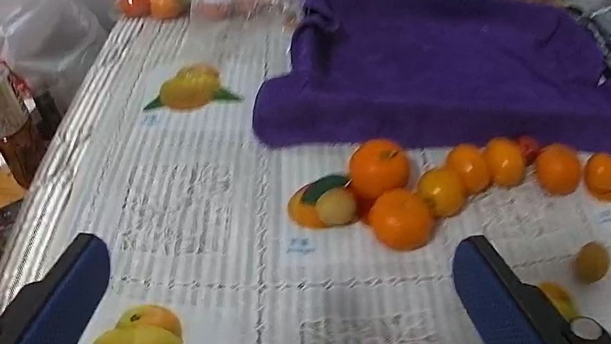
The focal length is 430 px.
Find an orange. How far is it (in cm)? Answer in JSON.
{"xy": [401, 220], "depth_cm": 24.5}
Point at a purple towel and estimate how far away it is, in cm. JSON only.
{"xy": [409, 67], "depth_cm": 39.3}
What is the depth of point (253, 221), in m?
0.274
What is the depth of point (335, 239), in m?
0.263
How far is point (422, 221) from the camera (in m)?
0.246
